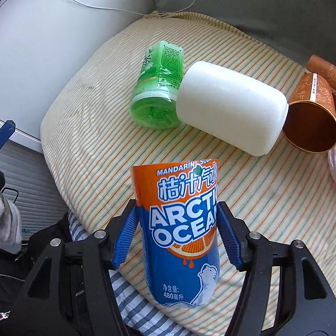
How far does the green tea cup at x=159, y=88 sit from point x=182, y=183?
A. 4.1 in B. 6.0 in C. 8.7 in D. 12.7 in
A. 4.1 in

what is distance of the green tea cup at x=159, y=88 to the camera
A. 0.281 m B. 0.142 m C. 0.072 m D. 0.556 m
B. 0.142 m

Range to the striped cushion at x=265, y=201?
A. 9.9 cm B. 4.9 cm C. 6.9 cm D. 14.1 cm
D. 14.1 cm

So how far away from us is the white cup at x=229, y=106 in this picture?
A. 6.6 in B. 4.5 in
B. 4.5 in

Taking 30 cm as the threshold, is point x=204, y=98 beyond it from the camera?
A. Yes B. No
B. No

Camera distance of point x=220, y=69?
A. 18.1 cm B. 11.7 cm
B. 11.7 cm

